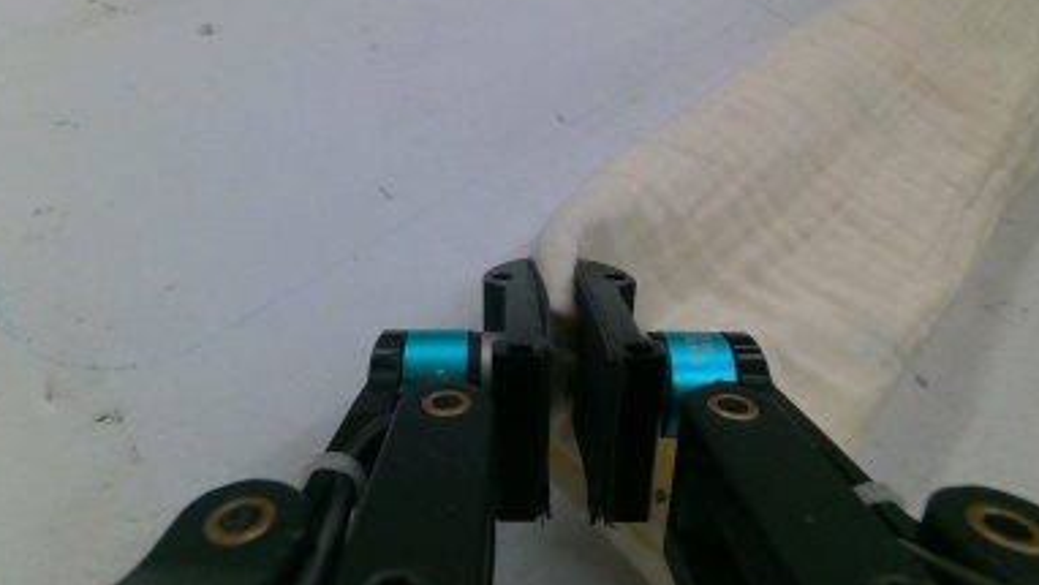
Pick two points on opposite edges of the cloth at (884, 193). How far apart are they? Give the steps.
Real size ≈ 8.9 cm
Endpoints: (724, 85), (979, 257)
Size in pixels = √((979 - 724)² + (257 - 85)²) = 308 px
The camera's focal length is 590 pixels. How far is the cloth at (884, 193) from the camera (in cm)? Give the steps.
Depth = focal length · real size / size in pixels = 590 · 8.9 / 308 = 17.0 cm
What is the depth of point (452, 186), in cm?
17.0
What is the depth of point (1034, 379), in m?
0.150
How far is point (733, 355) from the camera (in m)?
0.081
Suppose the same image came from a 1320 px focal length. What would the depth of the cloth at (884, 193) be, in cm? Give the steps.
Depth = focal length · real size / size in pixels = 1320 · 8.9 / 308 = 38.1 cm
